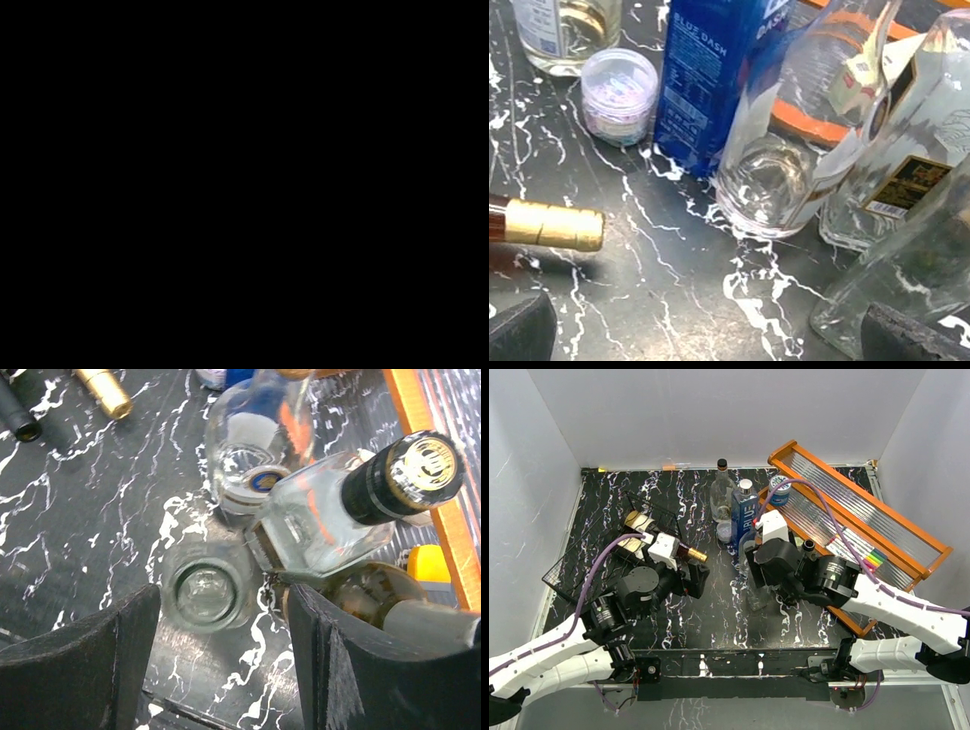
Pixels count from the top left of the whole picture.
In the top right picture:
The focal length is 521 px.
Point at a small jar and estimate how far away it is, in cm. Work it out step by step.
Position in the image: (619, 78)
Edge pixels: (619, 48), (619, 145)
Size in pixels = 145 - 48 = 97 px
True size ≈ 7.6 cm
Distance = focal length × true size / size in pixels = 521 × 7.6 / 97 = 40.8 cm
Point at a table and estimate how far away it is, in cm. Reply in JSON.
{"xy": [705, 336], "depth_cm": 38.3}
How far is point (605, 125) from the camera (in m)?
0.41
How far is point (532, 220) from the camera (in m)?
0.34
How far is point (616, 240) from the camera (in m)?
0.40
